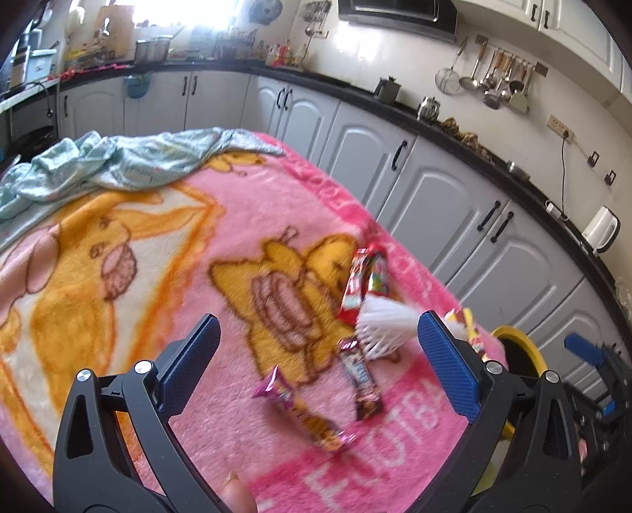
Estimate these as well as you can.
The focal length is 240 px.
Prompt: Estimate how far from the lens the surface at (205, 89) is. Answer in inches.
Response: Its depth is about 45.6 in.

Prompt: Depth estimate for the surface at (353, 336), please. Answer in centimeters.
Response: I'd say 23.2 cm.

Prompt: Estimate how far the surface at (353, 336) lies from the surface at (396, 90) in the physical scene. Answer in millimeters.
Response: Roughly 1443 mm in a straight line.

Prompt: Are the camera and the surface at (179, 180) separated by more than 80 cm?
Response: nope

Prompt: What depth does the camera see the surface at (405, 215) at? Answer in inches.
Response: I'd say 35.2 in.

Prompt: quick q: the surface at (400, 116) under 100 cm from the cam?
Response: yep

